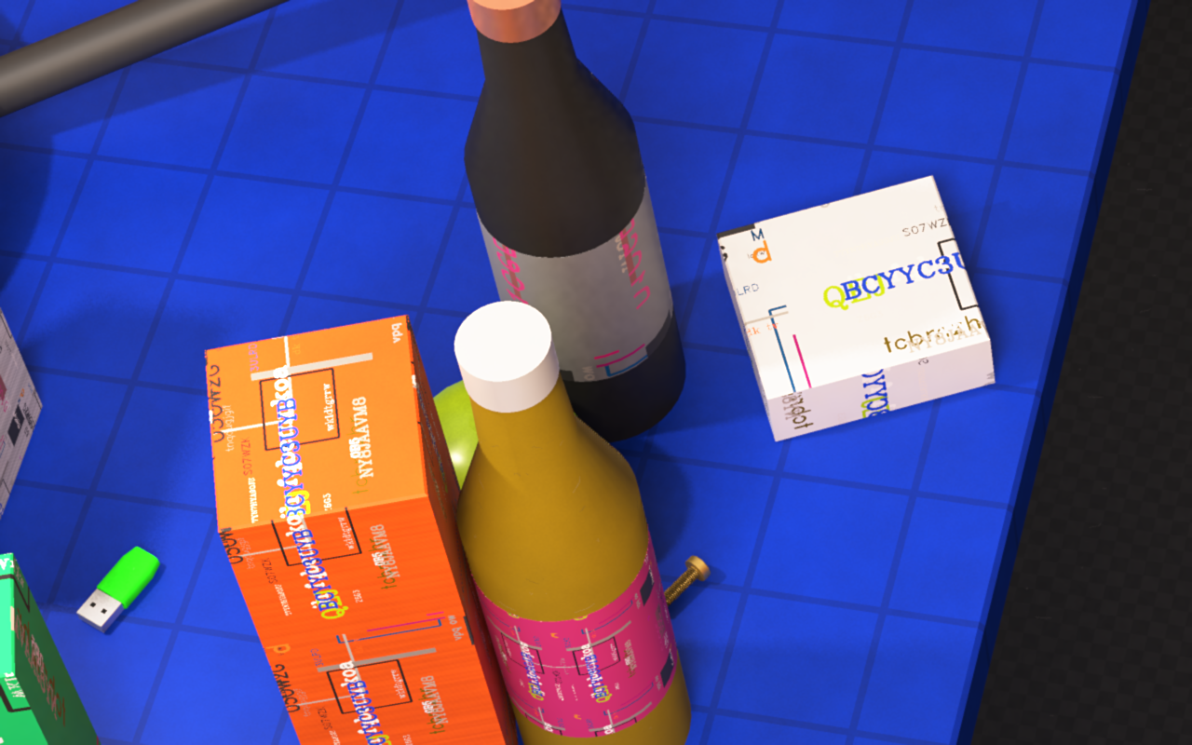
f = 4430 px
Question: Judging by the image, how wide do you think the box at pixel [856, 308] is?
Answer: Approximately 0.3 feet.

Question: Camera distance of the bottle at pixel [562, 551]?
Answer: Approximately 4.6 feet.

Question: I'm wondering how far the USB stick at pixel [118, 589] is from the bottle at pixel [562, 551].
Answer: Approximately 0.8 feet.

